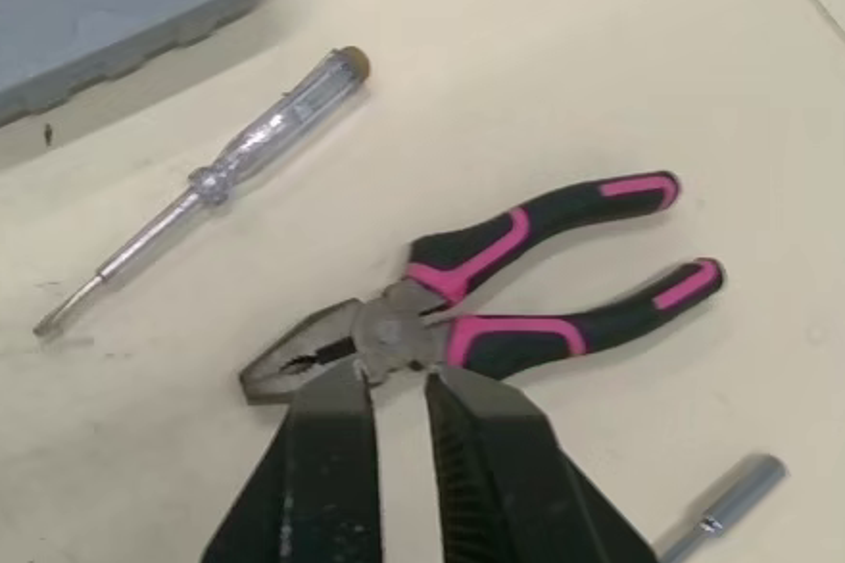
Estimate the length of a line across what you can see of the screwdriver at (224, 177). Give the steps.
Actual size ≈ 13.1 cm
Edges: (41, 337), (364, 55)
Size in the image = sqrt((364 - 41)^2 + (337 - 55)^2) = 429 px
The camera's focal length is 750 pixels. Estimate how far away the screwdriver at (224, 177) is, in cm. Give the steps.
Distance from the camera = focal length * actual size / size in the image = 750 * 13.1 / 429 = 22.9 cm
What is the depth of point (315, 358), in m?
0.212
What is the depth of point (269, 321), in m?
0.225
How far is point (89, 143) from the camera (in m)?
0.228
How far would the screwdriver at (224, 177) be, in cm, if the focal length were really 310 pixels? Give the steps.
Distance from the camera = focal length * actual size / size in the image = 310 * 13.1 / 429 = 9.5 cm
